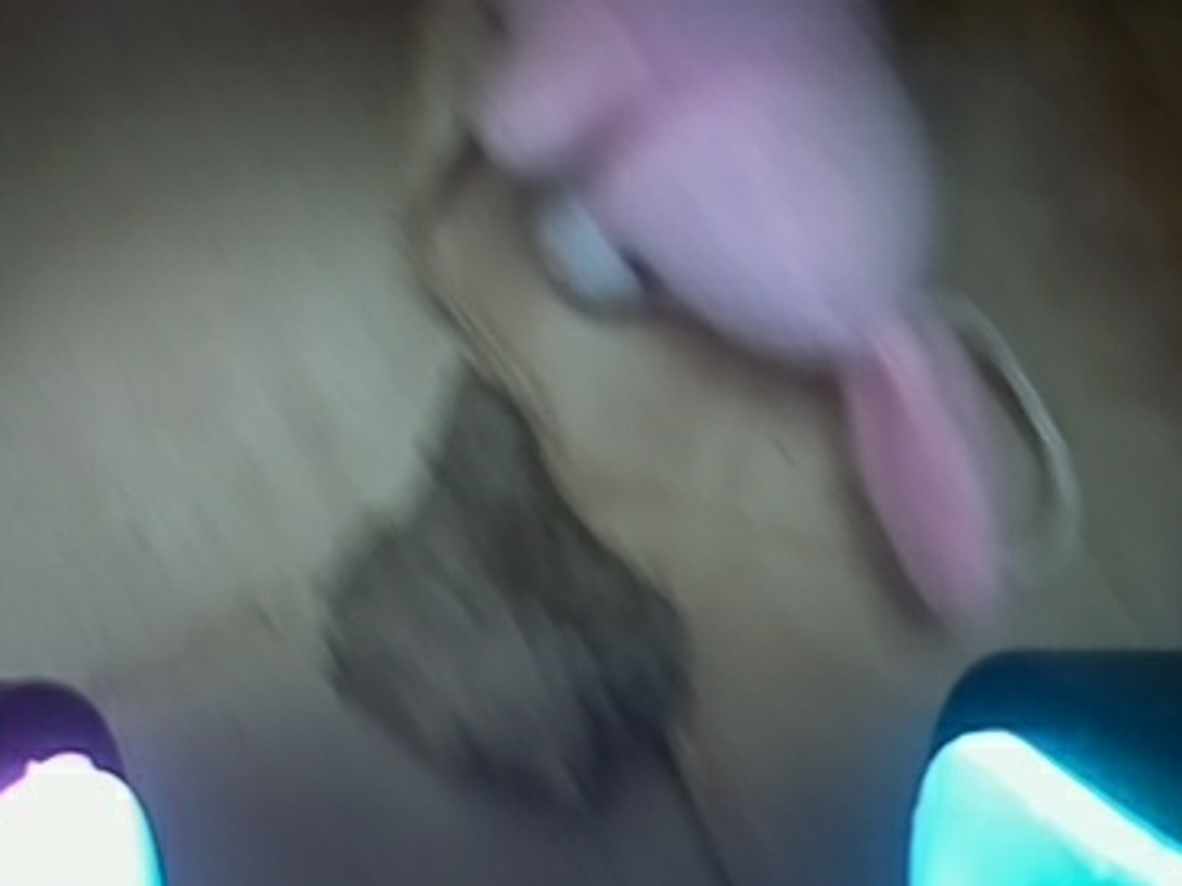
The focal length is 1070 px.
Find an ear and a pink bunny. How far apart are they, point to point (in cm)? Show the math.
Ear: at (913, 396), depth ≈ 10.5 cm
Pink bunny: at (698, 88), depth ≈ 9.9 cm
Offset in the image plane ≈ 3.7 cm
Depth offset = 10.5 − 9.9 = 0.6 cm
Straight-line distance = √(offset in the image plane² + depth offset²) = √(3.7² + 0.6²) = 3.7 cm
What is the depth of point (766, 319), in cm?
10.4
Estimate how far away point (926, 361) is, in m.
0.105
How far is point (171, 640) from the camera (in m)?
0.125
